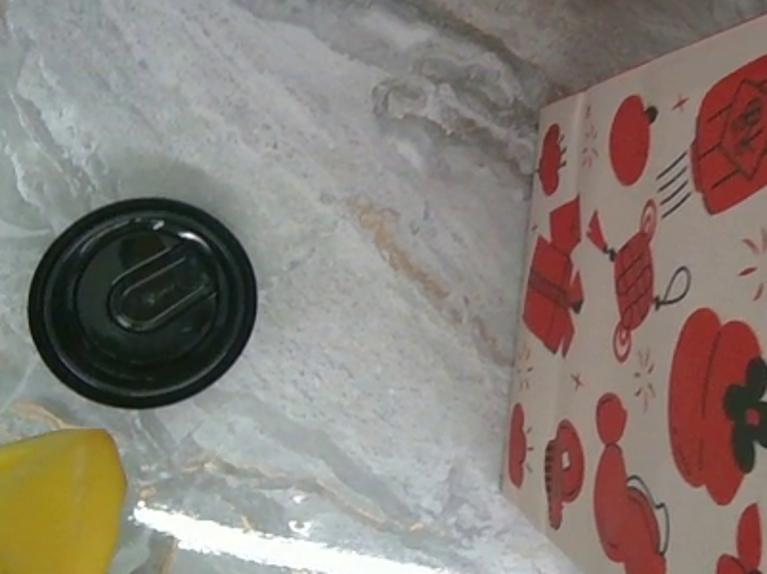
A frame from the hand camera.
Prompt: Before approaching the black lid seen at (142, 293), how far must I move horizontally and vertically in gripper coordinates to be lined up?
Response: Move 155 mm left and 116 mm down.

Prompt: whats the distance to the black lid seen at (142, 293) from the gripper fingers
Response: Around 285 mm, I'd say.

